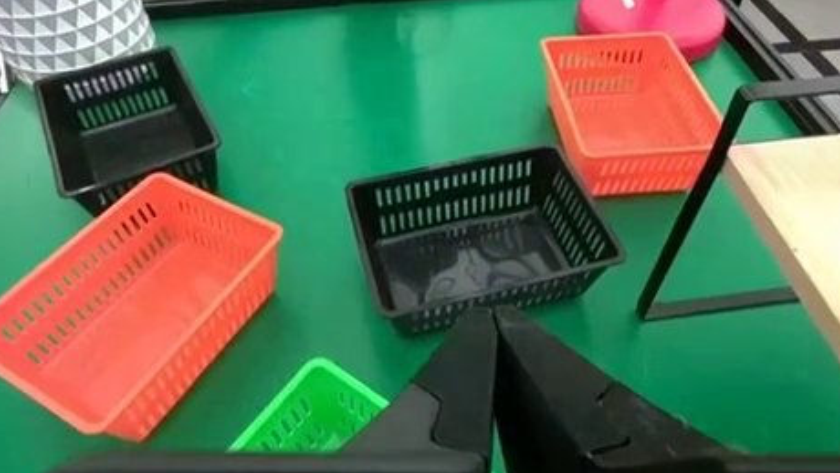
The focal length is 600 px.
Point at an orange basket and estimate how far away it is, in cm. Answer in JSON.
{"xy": [103, 335], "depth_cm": 37.2}
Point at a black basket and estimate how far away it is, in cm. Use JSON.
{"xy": [484, 234], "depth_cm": 42.7}
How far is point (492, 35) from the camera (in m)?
0.599
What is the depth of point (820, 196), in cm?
25.2
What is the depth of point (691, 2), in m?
0.585
